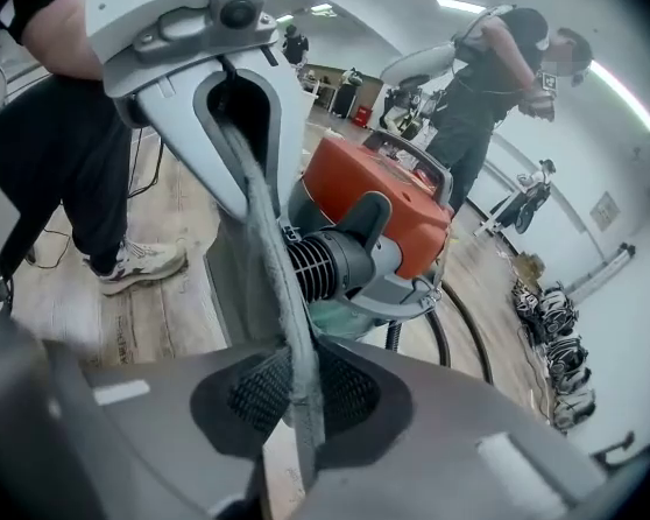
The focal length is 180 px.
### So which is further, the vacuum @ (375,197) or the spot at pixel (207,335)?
The spot at pixel (207,335).

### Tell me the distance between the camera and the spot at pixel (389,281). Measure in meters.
About 0.187 m.

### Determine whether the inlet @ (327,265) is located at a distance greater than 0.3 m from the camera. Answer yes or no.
No.

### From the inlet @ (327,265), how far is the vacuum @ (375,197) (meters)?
About 0.062 m.

